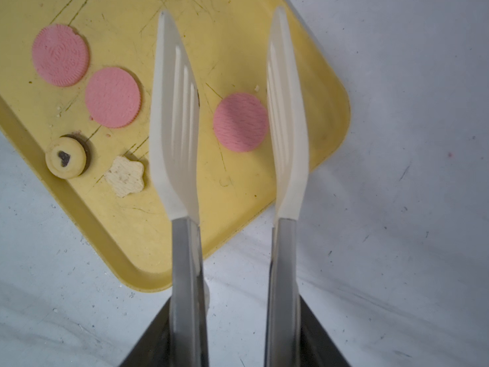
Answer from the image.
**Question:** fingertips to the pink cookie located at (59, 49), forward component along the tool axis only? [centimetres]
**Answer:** 13.0 cm

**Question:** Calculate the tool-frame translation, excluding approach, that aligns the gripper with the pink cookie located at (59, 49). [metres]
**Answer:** Left: 0.136 m, up: 0.095 m

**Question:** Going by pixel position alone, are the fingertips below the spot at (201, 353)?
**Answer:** No

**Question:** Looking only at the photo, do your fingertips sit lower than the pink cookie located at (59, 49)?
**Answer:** Yes

